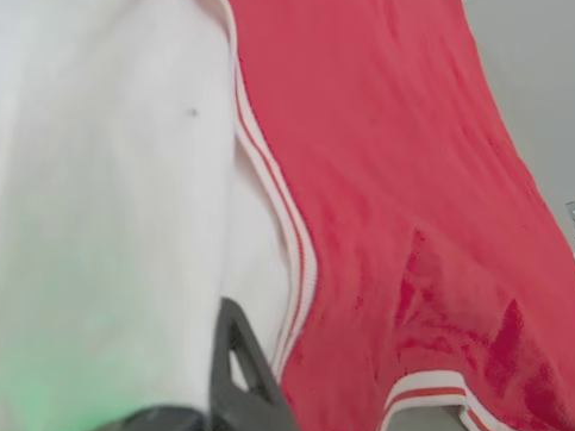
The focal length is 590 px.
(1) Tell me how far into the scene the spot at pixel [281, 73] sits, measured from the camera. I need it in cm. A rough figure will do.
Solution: 21 centimeters
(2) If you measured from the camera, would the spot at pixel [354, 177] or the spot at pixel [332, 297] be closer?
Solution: the spot at pixel [332, 297]
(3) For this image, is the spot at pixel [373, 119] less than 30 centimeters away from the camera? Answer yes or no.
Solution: yes
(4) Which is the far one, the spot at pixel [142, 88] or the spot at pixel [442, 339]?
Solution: the spot at pixel [442, 339]
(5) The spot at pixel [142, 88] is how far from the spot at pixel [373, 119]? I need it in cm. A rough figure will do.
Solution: 13 centimeters
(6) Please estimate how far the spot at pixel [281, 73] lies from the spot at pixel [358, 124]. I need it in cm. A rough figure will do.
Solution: 5 centimeters
